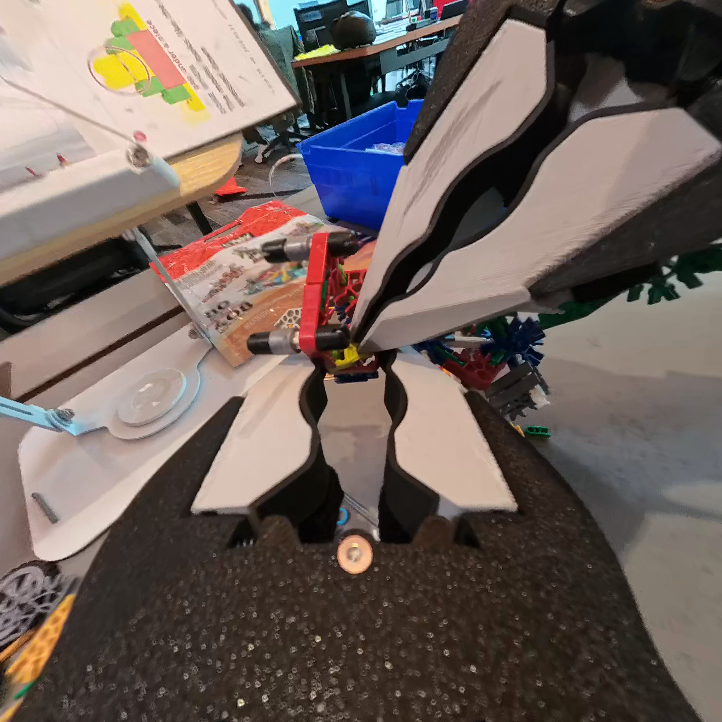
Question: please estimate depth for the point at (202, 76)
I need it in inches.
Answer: 7.7 inches

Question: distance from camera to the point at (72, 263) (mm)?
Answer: 1043 millimeters

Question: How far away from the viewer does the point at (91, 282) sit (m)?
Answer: 1.109 meters

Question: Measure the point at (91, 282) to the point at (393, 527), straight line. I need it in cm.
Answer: 142.2 centimeters

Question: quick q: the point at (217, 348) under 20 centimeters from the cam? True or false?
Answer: false

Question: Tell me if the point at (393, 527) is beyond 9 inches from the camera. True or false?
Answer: false

